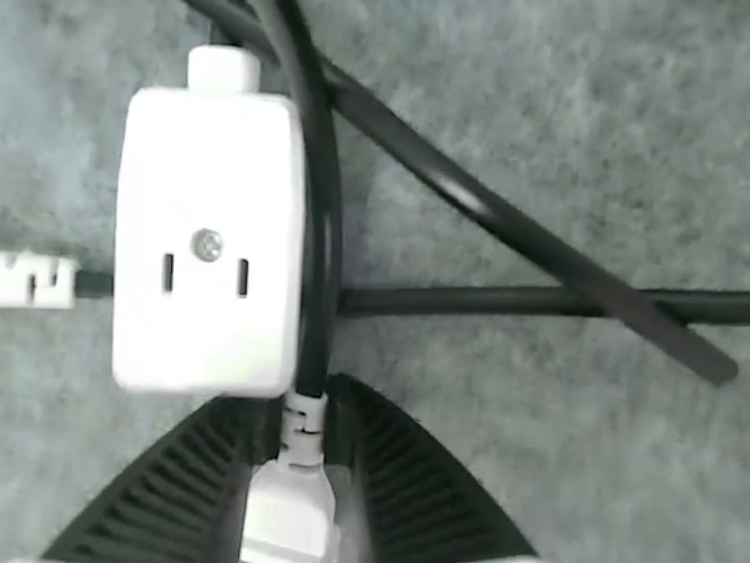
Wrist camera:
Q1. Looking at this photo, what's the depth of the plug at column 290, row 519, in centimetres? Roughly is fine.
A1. approx. 12 centimetres

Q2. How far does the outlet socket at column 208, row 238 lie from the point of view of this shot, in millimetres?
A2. approx. 96 millimetres

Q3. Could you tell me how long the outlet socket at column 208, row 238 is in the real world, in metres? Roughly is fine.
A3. approx. 0.05 metres

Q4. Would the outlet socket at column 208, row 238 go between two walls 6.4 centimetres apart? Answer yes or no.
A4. yes

